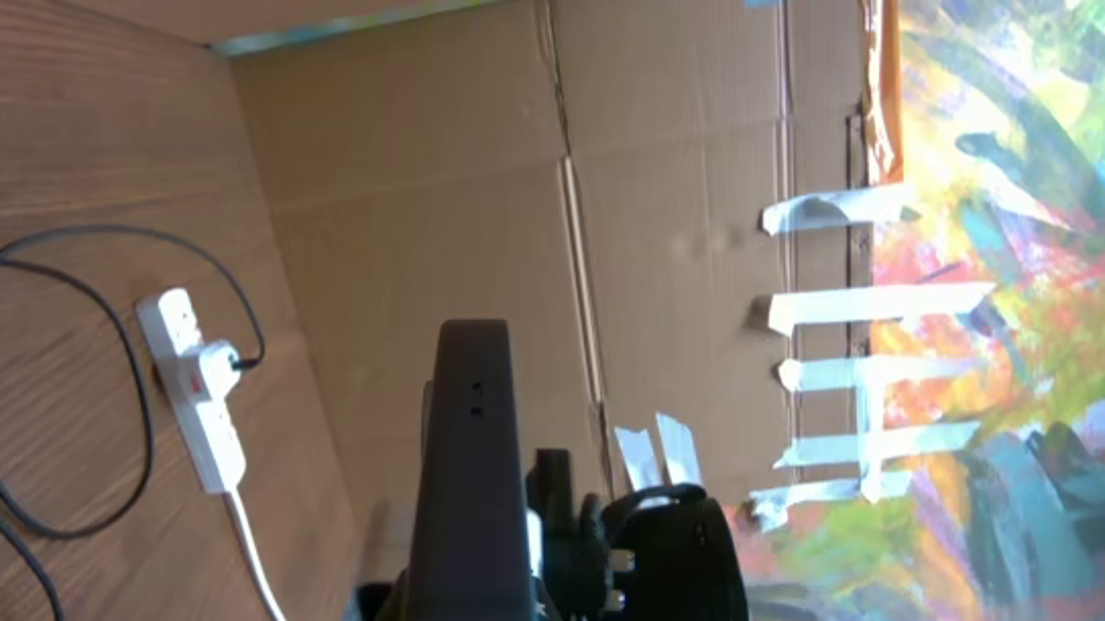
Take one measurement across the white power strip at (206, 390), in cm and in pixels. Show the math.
Actual size ~ 20.2 cm
Edges: (169, 292), (240, 478)
Apparent size = sqrt((240 - 169)**2 + (478 - 292)**2) = 199 px
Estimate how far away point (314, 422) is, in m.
1.004
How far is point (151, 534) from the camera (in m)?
0.569
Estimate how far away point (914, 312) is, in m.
0.979
